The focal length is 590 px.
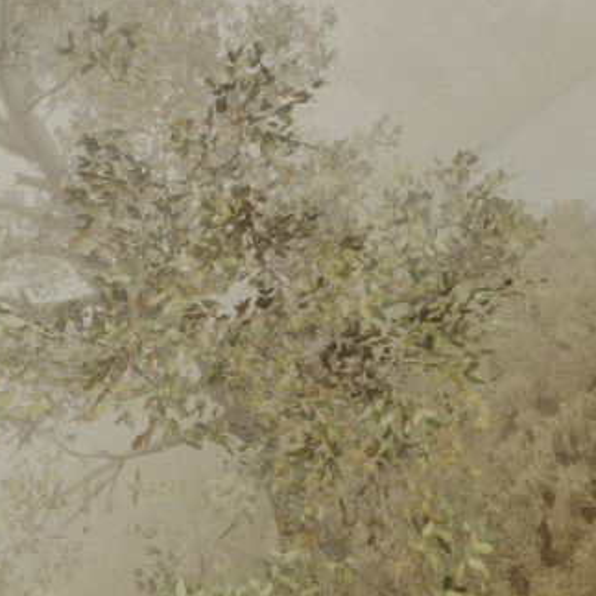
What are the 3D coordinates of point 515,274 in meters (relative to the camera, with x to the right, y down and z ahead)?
(3.54, -0.48, 9.87)

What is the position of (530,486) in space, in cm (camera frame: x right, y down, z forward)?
(311, 242, 864)

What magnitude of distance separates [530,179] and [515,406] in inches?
479

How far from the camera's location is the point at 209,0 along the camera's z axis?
9.47 m

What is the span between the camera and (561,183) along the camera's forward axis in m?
18.1

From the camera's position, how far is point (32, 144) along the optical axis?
24.2ft

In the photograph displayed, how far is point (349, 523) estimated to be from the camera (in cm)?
671

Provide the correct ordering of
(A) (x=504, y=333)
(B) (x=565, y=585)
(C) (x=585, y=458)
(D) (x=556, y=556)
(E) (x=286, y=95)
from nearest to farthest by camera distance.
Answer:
(E) (x=286, y=95), (B) (x=565, y=585), (D) (x=556, y=556), (C) (x=585, y=458), (A) (x=504, y=333)

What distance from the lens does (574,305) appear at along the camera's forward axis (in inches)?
459

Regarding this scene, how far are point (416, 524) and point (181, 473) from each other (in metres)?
10.8

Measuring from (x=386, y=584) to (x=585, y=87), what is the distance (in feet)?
76.3

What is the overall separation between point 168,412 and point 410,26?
1012 inches

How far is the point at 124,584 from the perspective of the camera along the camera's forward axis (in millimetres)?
13367

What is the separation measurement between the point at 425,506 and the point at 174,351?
2.46 m

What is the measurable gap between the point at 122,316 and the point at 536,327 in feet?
27.8

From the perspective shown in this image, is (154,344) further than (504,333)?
No

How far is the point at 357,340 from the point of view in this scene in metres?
5.53

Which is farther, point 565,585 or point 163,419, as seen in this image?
point 565,585

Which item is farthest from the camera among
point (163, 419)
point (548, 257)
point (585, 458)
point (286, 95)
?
point (548, 257)

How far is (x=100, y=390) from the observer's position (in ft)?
12.6

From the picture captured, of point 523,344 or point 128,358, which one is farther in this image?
point 523,344

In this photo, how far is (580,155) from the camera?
1907cm
